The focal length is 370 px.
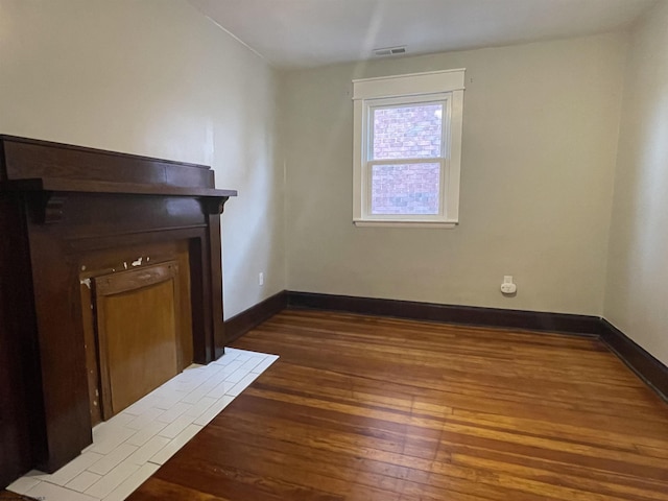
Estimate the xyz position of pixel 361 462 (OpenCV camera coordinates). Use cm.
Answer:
(12, 94, 163)

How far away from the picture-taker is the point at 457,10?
2523 mm

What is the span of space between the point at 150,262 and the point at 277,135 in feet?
6.69

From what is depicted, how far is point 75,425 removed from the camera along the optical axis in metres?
1.64

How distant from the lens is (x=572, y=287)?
3.20 metres

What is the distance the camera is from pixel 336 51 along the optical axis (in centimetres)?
323

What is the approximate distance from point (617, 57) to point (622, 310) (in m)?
1.97

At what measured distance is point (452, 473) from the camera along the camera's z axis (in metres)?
1.56

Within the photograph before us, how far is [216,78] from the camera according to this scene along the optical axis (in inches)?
108

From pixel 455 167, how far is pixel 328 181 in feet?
4.07

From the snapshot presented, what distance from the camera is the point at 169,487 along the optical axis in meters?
1.48

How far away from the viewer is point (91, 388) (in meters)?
1.83

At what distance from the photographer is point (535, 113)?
310 centimetres

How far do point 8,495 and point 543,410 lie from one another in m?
2.50

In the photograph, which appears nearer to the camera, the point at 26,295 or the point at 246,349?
the point at 26,295

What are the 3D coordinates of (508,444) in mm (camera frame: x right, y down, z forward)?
(834, 923, 1749)

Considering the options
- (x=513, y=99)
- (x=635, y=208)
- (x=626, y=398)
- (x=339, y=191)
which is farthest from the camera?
(x=339, y=191)

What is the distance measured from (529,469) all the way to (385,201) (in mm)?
2492

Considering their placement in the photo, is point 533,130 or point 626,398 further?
point 533,130

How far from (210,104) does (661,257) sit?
10.4 feet

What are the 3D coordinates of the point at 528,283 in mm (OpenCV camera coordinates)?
(1750, 296, 3297)

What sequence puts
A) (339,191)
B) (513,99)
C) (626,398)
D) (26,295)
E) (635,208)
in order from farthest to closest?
(339,191) → (513,99) → (635,208) → (626,398) → (26,295)

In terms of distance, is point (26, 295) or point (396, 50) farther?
point (396, 50)
